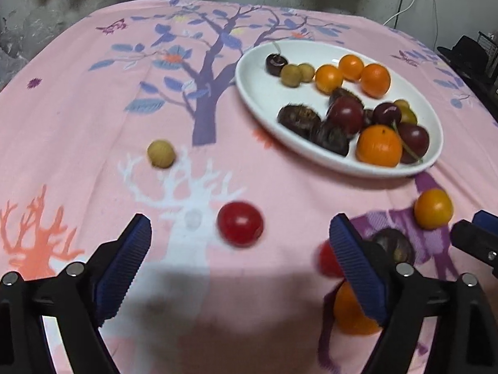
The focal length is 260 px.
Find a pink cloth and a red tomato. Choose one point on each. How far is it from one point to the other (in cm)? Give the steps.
Pink cloth: at (57, 109), depth ≈ 24.2 cm
Red tomato: at (239, 223), depth ≈ 15.4 cm
Offset across the image ≈ 23.5 cm
Depth offset = 24.2 − 15.4 = 8.8 cm
Distance = √(offset across the image² + depth offset²) = √(23.5² + 8.8²) = 25.1 cm
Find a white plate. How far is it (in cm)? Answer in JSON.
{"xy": [255, 84], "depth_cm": 28.3}
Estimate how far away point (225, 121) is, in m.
0.247
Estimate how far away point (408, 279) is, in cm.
6.2
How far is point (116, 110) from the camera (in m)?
0.251
